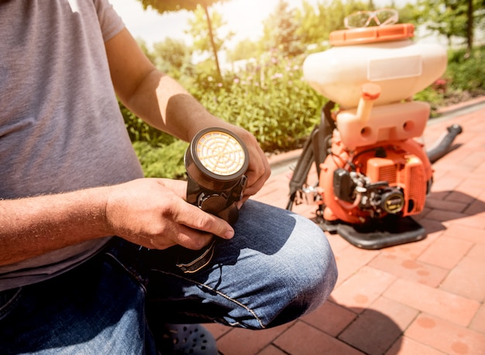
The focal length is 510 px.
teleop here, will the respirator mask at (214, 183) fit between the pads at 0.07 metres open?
no
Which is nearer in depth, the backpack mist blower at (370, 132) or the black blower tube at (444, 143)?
the backpack mist blower
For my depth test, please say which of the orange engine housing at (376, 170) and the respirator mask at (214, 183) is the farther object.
the orange engine housing
